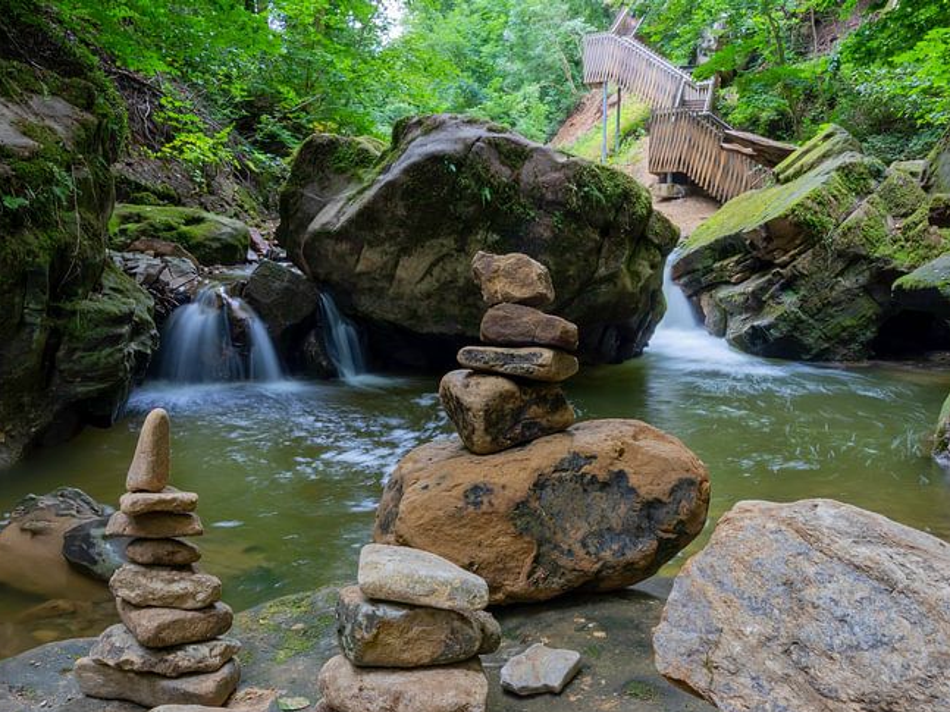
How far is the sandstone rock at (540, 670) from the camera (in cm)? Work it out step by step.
Edge pixels: (499, 672), (581, 664)
Actual size ~ 39.5 cm
Apparent size = sqrt((581 - 499)**2 + (672 - 664)**2) = 82 px
Focal length ~ 730 px
Depth = focal length * actual size / apparent size = 730 * 39.5 / 82 = 351.6 cm
